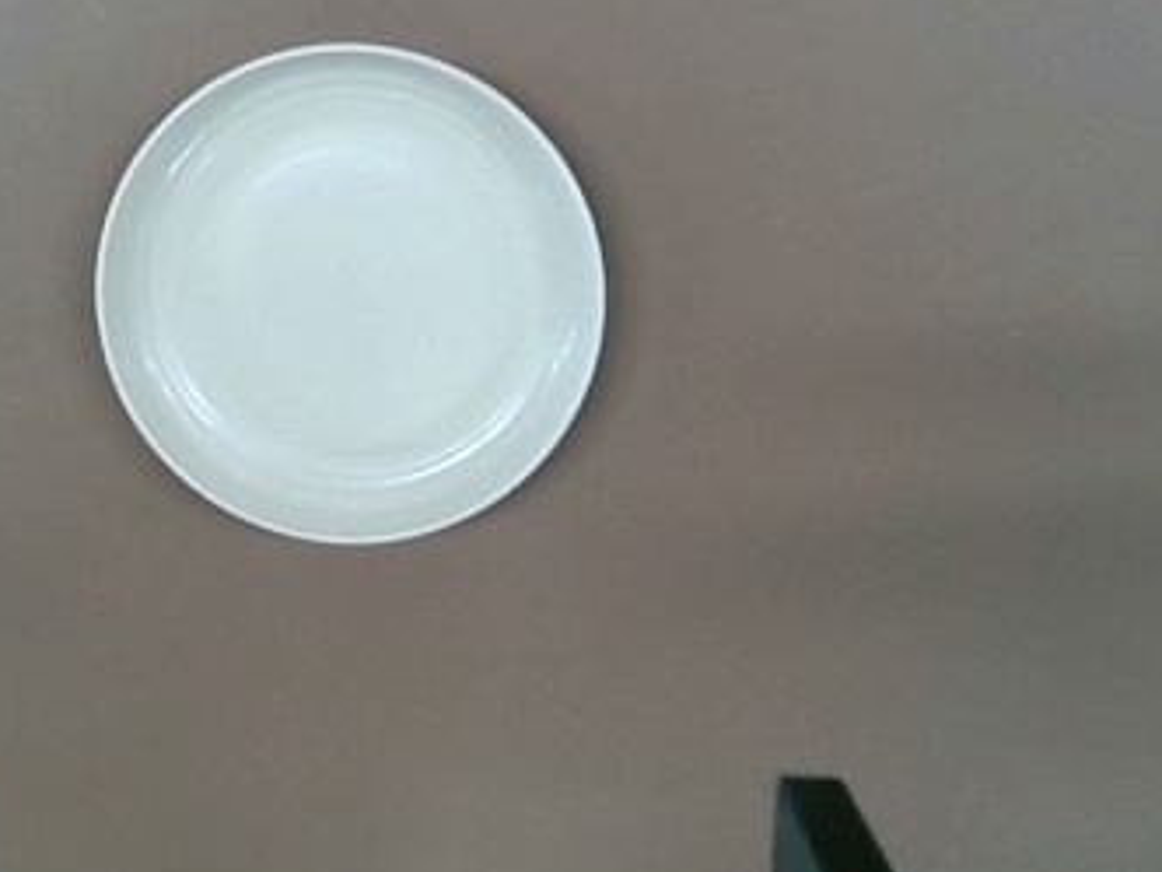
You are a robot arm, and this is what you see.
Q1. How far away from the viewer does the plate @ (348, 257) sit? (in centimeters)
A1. 54.4 centimeters

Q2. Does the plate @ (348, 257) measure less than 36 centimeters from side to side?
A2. yes

